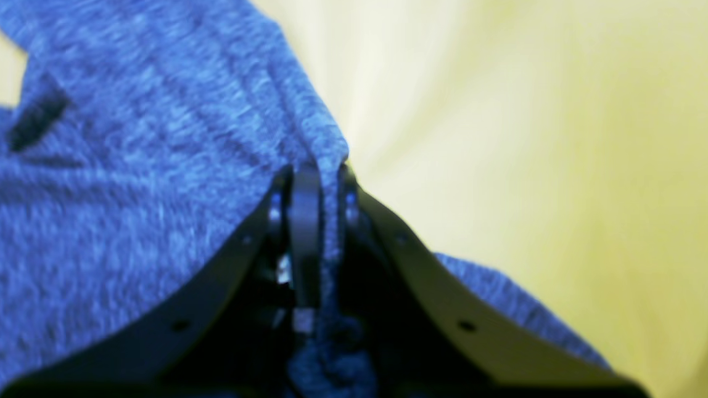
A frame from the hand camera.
What is the depth value of the T-shirt at pixel (102, 198)? -> 11.6cm
What is the depth value of the spot at pixel (525, 252)? -> 12.2cm
What is the depth value of the spot at pixel (501, 232)? -> 12.3cm
